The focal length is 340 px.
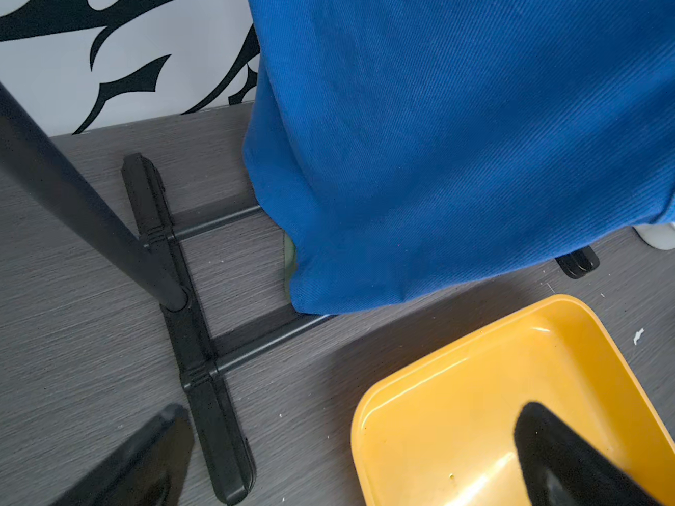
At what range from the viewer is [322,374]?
41.5cm

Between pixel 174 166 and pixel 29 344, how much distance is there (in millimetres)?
250

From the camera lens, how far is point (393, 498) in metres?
0.381

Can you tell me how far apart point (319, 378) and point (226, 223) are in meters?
0.218

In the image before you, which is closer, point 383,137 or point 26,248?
point 383,137

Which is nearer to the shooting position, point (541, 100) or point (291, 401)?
point (541, 100)

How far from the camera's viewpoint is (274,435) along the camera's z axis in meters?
0.386

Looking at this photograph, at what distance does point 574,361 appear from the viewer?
46.3 centimetres

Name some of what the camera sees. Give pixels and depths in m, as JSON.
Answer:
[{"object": "grey wood-grain table", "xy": [33, 307], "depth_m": 0.393}]

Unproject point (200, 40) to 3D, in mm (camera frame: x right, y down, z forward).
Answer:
(-182, -267, 446)

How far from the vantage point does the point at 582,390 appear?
458 millimetres

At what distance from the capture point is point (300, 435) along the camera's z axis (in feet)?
1.278

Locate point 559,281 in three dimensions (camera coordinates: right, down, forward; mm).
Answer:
(348, 41, 529)

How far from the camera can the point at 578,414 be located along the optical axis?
0.450m

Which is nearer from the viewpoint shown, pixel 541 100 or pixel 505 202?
pixel 541 100

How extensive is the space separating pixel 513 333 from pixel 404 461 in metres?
0.215

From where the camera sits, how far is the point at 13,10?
339mm

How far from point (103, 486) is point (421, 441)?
39.2 cm
